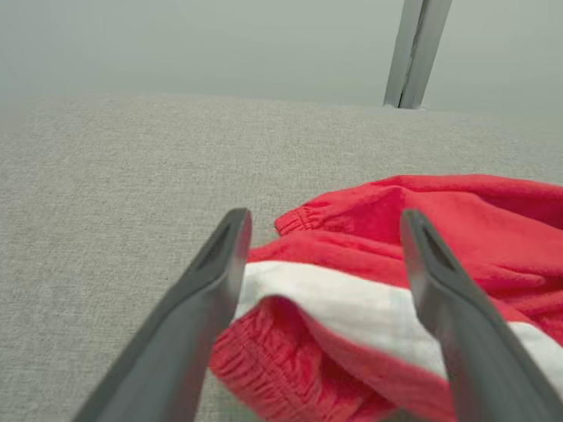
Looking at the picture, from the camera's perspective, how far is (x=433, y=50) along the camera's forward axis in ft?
2.045

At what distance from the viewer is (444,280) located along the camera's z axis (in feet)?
0.248

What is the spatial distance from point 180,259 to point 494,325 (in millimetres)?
185

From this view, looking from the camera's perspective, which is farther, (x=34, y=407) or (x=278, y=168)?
(x=278, y=168)

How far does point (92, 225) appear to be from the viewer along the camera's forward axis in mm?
245

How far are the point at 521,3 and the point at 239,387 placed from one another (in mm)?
722

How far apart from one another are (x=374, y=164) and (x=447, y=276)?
22.9cm

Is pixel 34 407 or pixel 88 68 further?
pixel 88 68

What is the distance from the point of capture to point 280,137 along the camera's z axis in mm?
330

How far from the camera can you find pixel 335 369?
15.6cm

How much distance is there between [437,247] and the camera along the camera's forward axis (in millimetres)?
85

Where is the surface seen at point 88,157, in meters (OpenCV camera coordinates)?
(-0.150, -0.042, 0.302)

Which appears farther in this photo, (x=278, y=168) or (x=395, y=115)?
(x=395, y=115)

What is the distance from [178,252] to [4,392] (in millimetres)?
100

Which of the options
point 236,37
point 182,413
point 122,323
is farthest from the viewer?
point 236,37

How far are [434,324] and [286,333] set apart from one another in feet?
0.273

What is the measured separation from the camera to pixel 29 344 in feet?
0.615

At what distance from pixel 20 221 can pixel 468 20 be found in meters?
0.676

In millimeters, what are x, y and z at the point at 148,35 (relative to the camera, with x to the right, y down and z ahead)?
(-217, -291, 621)

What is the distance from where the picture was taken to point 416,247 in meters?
0.086

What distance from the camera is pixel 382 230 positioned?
208 mm

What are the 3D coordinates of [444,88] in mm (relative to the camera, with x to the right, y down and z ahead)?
(309, -233, 669)

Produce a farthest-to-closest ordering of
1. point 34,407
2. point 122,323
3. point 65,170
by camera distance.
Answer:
1. point 65,170
2. point 122,323
3. point 34,407
